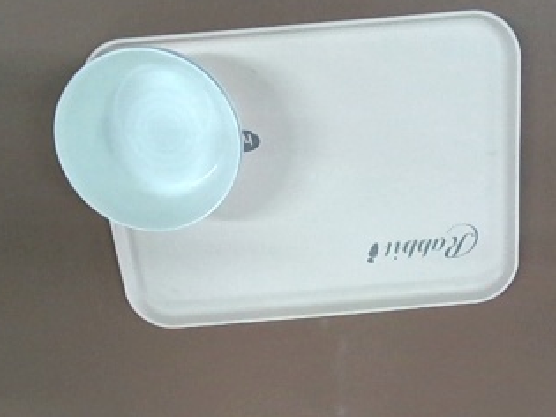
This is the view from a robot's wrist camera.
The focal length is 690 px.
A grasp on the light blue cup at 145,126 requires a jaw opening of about 12 centimetres.
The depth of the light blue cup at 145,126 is 48 centimetres.
